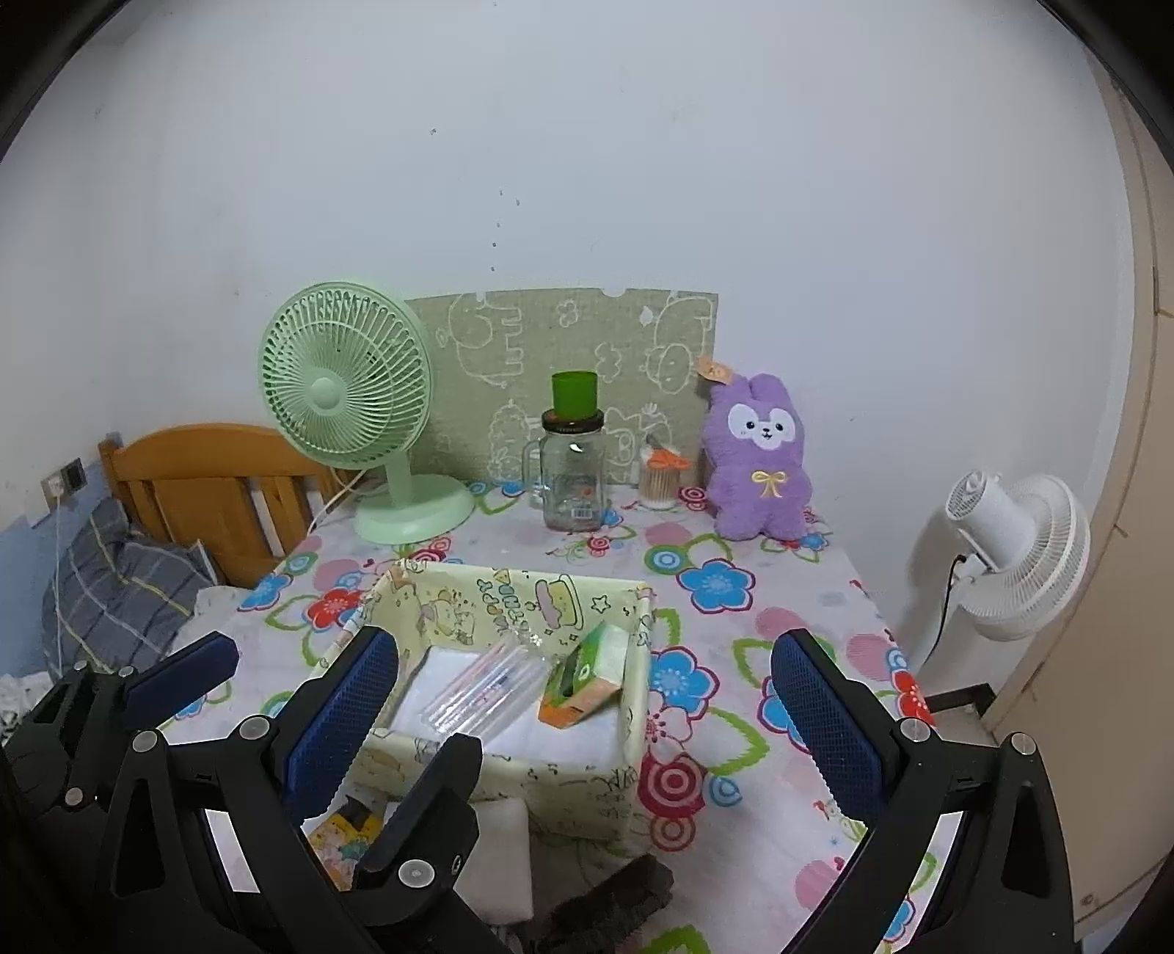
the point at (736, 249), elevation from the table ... 13.5 in
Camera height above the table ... 11.5 in
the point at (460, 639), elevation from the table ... 1.2 in
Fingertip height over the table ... 7.8 in
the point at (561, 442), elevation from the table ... 4.5 in
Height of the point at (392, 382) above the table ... 8.2 in
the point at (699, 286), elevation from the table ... 11.3 in
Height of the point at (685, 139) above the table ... 19.7 in
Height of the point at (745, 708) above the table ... 0.0 in
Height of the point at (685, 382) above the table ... 6.0 in
